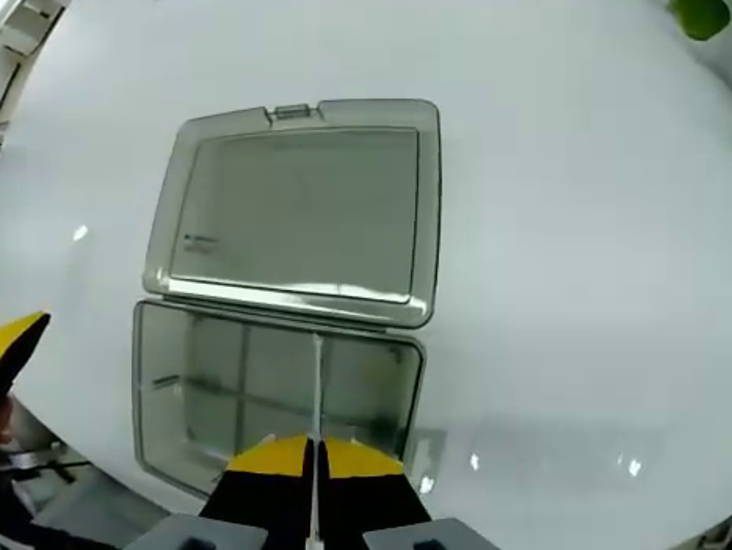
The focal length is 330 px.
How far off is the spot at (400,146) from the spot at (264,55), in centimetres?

Roughly 14.8 cm in a straight line.

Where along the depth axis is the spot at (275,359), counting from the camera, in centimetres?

18.8 cm.

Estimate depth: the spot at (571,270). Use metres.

0.167 m from the camera.

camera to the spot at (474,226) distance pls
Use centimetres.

17.8 cm or so.

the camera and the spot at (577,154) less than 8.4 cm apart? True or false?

False

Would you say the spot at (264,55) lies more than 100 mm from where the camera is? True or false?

True

